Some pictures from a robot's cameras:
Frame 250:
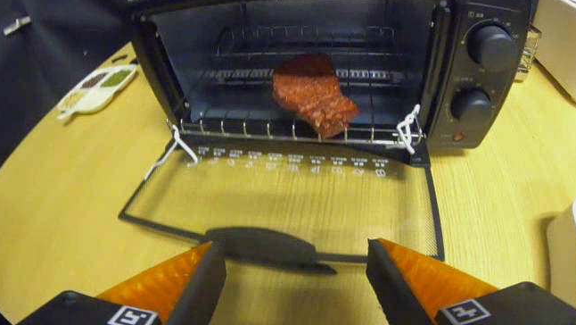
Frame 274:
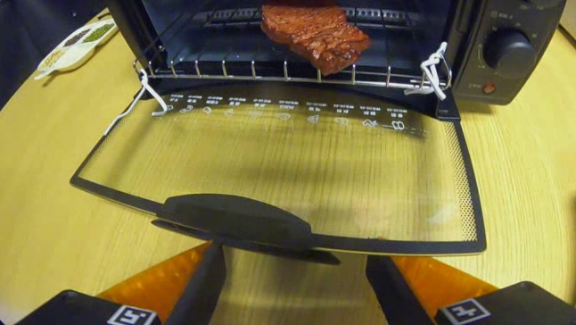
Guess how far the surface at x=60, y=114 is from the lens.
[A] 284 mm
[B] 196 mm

[A] 284 mm

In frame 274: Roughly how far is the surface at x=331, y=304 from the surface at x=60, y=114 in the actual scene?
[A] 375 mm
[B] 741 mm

[A] 375 mm

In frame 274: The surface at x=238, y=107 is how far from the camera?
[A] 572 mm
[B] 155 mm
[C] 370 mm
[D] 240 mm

[D] 240 mm

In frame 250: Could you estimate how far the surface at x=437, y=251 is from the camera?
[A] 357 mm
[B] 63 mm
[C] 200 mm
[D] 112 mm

[C] 200 mm

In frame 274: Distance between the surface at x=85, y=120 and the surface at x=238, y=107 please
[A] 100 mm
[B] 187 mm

[B] 187 mm

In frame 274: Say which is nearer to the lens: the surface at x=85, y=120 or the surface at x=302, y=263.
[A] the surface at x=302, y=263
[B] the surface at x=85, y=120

[A] the surface at x=302, y=263

